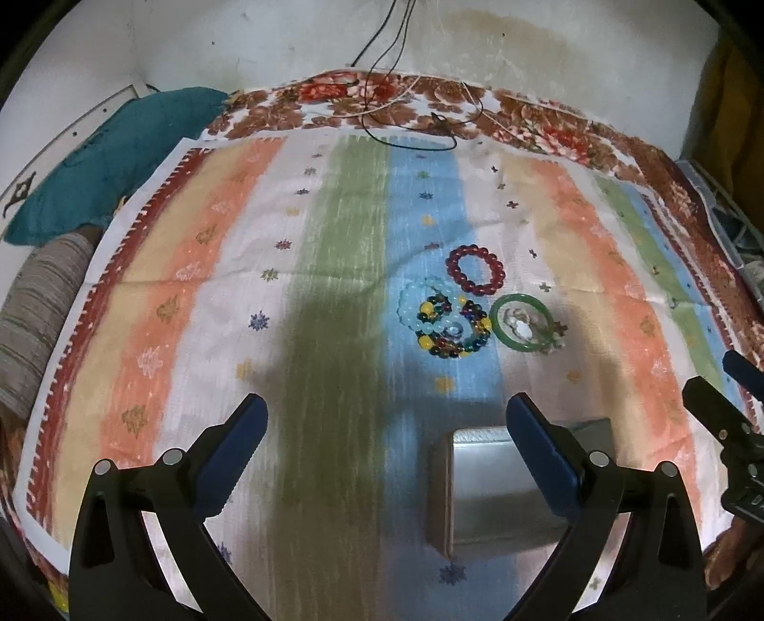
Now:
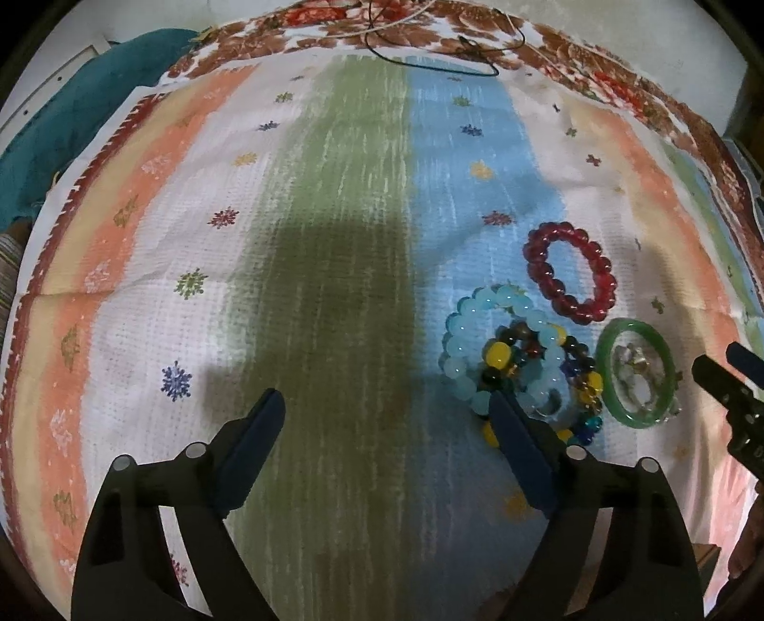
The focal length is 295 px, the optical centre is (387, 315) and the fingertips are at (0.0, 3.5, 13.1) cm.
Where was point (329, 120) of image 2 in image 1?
[339, 190]
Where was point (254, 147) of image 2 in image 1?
[296, 205]
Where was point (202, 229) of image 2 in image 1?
[271, 249]
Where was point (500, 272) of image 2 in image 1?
[430, 271]
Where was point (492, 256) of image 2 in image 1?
[426, 264]
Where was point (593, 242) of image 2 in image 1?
[491, 254]
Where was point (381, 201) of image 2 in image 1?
[370, 239]
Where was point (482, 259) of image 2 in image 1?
[420, 265]
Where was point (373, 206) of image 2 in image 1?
[365, 241]
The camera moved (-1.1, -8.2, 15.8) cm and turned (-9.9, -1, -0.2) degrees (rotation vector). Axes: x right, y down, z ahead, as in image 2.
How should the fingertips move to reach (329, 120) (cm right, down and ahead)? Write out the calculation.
In image 1: (339, 190)
Lens distortion: too large to triangulate
Depth: about 22.1 cm
Right of the camera: about -5.2 cm
Down from the camera: about -17.7 cm
Offset = (right, down, depth) - fingertips = (-5.2, -17.7, 22.1) - (0.0, 3.5, 13.1) = (-5.2, -21.2, 9.0) cm
Between the fingers? no
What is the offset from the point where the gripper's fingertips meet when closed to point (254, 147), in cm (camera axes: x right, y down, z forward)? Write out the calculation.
In image 1: (296, 205)
Lens distortion: too large to triangulate
Depth: about 20.4 cm
Right of the camera: about -11.3 cm
Down from the camera: about -14.3 cm
Offset = (right, down, depth) - fingertips = (-11.3, -14.3, 20.4) - (0.0, 3.5, 13.1) = (-11.3, -17.8, 7.3) cm
Between the fingers? no
